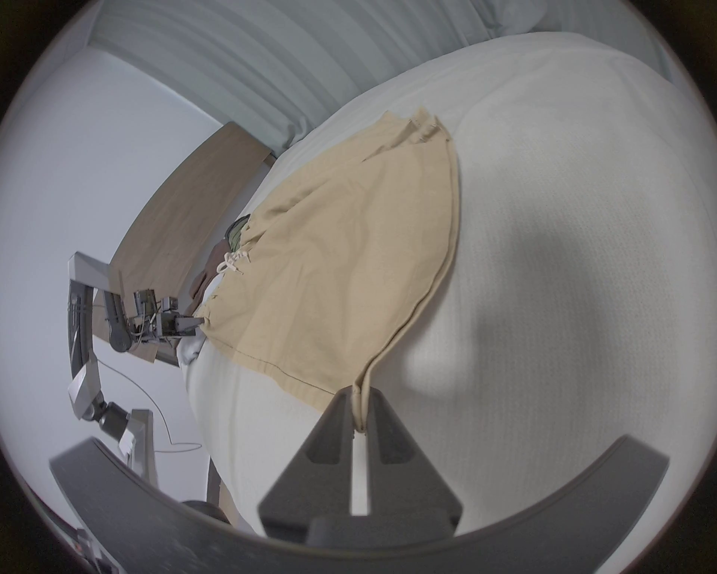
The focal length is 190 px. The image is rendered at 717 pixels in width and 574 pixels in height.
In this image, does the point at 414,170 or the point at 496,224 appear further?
the point at 414,170

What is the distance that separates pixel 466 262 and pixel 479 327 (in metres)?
0.039

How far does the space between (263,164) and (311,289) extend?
57.41 inches

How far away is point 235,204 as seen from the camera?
1.006 meters

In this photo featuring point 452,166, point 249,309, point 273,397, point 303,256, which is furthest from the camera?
point 249,309

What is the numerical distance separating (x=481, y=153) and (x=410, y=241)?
0.350ft

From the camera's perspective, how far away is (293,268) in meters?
0.209

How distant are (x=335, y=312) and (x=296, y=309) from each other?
2.06 inches

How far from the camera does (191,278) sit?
80.5 centimetres

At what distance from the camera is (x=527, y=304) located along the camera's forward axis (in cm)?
7.5

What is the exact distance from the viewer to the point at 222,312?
0.289m

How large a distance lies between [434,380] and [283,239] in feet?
0.779

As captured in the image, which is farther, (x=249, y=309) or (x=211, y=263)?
(x=211, y=263)

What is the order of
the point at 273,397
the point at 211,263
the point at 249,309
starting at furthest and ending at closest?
the point at 211,263 > the point at 249,309 > the point at 273,397

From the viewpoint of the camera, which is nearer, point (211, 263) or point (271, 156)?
point (211, 263)

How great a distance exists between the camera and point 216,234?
3.017 feet

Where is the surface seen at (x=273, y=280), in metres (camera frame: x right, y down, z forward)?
(-0.103, -0.010, 0.227)

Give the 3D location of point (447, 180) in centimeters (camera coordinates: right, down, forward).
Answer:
(6.6, -7.9, 12.4)

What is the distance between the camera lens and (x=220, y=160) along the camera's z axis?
0.917m

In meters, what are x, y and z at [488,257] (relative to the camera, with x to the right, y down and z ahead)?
(0.074, -0.017, 0.097)

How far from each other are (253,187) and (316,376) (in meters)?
1.374

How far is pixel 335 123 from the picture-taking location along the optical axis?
25.30 inches

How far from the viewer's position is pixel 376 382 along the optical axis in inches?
4.08
